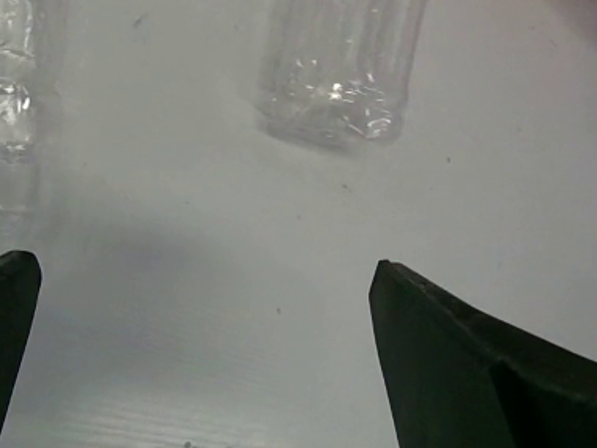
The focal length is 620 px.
[request] Need depth of point x=476, y=444 from the camera.
[reply] 9.3 centimeters
[request] distance from camera to point x=501, y=325?
[reply] 10.2 centimeters
[request] Can you tell how far point x=328, y=128 is from the camera?
[reply] 33.6 centimeters
[request] I'd like to know the distance between point x=167, y=306 and point x=476, y=444.
[reply] 22.4 centimeters
[request] Depth ordering question: point x=55, y=161 in front of point x=487, y=180 relative to the camera? Return a boolean.
[reply] true
